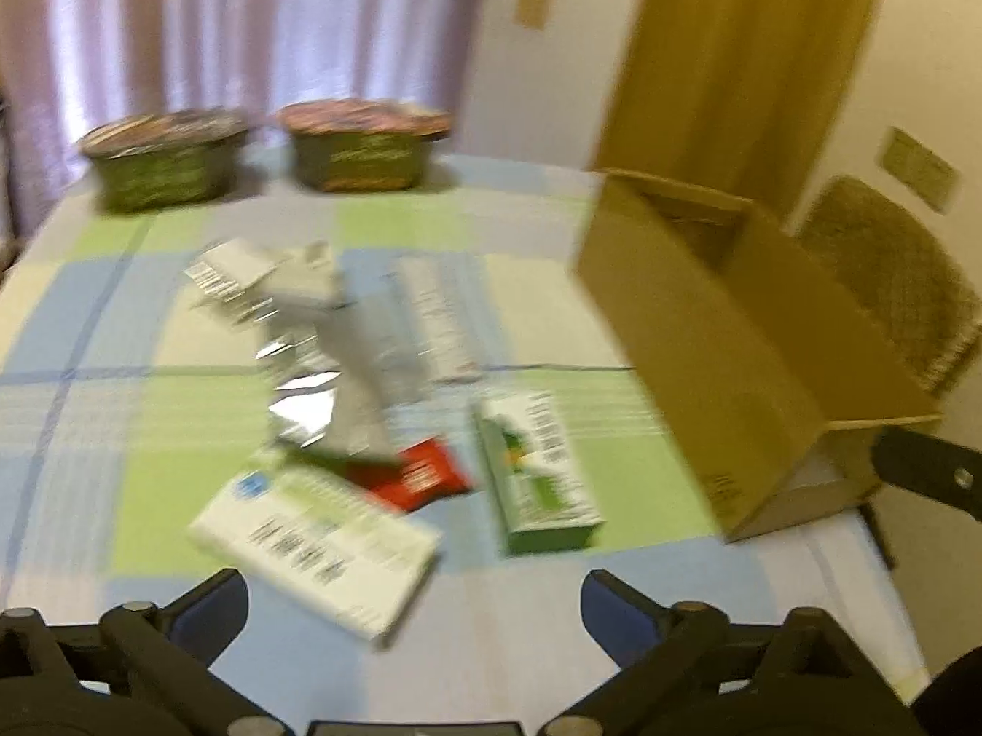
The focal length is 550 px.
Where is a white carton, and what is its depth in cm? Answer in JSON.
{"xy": [315, 544], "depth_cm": 28.4}
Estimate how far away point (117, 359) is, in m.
0.384
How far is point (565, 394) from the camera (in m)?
0.432
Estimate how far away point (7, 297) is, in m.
0.410
